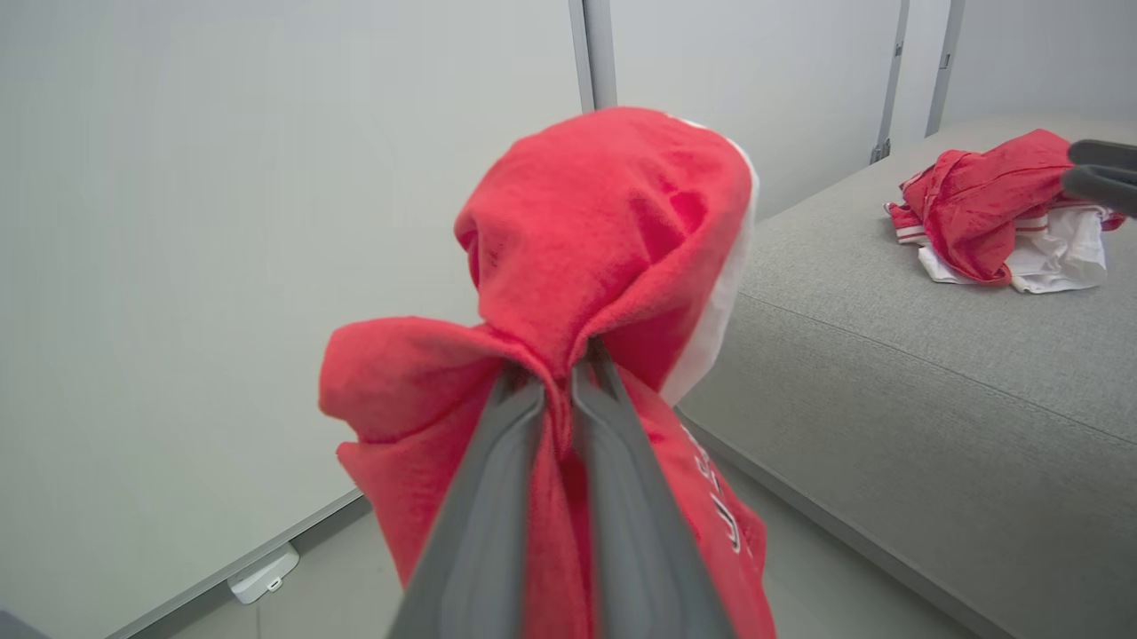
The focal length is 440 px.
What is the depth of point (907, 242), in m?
0.482
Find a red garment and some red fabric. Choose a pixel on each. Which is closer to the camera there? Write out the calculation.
Red garment: pixel (981, 196), depth ≈ 39.0 cm
Red fabric: pixel (601, 216), depth ≈ 9.8 cm
Compare the depths: 9.8 < 39.0
Closer: red fabric
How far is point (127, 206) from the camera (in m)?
0.422
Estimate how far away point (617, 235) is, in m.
0.097
